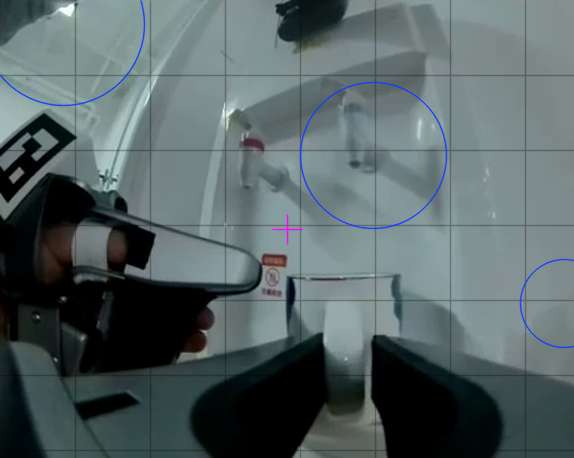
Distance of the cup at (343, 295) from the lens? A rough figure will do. roughly 11 centimetres
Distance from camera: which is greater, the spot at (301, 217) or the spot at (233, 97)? the spot at (233, 97)
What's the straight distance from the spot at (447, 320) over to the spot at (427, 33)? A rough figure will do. roughly 24 centimetres
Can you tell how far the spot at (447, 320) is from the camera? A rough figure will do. roughly 12 centimetres
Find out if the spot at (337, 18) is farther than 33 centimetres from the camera no
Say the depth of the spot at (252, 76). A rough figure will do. roughly 26 centimetres
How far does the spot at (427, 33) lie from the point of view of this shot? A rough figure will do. roughly 13 centimetres
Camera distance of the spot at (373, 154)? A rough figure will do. roughly 18 centimetres
